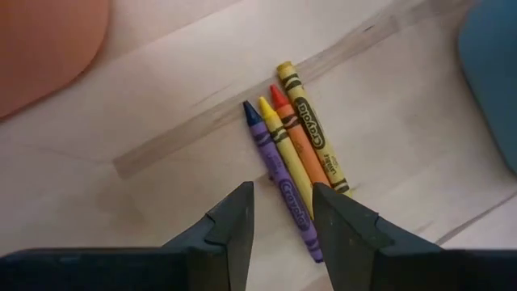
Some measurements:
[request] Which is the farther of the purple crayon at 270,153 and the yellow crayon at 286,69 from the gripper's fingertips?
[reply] the yellow crayon
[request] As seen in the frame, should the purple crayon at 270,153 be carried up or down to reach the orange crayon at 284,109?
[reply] up
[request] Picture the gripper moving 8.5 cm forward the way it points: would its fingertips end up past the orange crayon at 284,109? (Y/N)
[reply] Y
